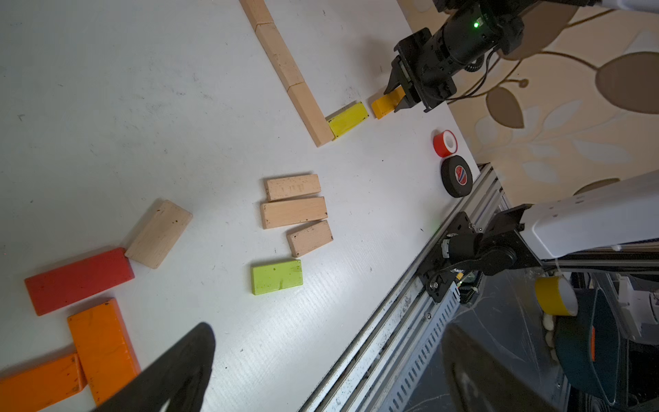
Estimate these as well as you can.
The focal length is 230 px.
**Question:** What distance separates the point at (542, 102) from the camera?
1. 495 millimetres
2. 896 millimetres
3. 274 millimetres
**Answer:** 1

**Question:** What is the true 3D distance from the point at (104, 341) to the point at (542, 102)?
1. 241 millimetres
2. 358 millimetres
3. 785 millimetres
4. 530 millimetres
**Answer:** 3

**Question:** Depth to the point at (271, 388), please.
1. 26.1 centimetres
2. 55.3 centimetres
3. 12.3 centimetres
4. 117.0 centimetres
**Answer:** 1

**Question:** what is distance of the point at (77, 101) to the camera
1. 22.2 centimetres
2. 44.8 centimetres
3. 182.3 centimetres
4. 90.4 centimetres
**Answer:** 1

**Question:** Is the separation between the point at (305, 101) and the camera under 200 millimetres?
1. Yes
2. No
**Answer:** 2

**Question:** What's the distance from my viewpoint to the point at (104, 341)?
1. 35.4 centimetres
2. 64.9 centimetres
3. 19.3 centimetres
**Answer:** 3

